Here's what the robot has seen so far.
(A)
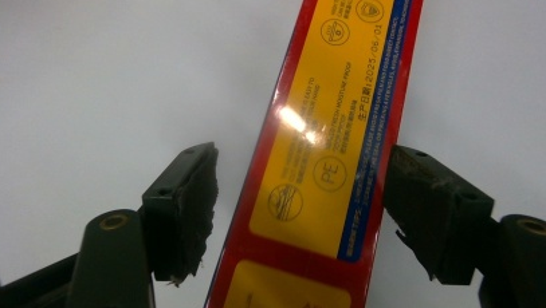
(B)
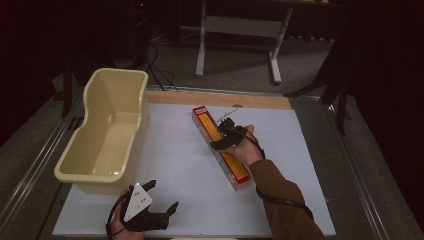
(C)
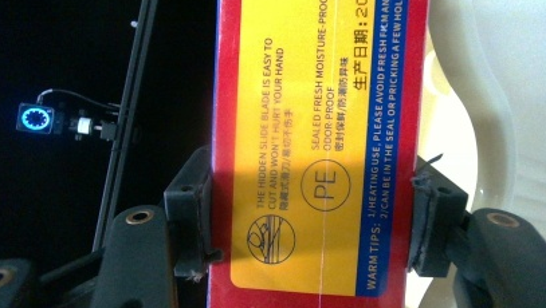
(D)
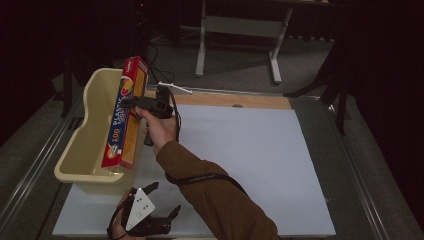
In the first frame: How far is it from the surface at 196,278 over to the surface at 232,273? 2.6 in.
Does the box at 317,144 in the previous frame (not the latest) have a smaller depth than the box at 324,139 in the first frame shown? Yes.
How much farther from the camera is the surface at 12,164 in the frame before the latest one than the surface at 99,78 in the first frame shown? 22.5 in.
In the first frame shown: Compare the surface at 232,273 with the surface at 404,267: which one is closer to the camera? The surface at 232,273.
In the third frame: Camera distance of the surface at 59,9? 29.0 in.
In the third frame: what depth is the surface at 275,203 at 3.1 in.
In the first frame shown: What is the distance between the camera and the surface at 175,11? 7.5 in.
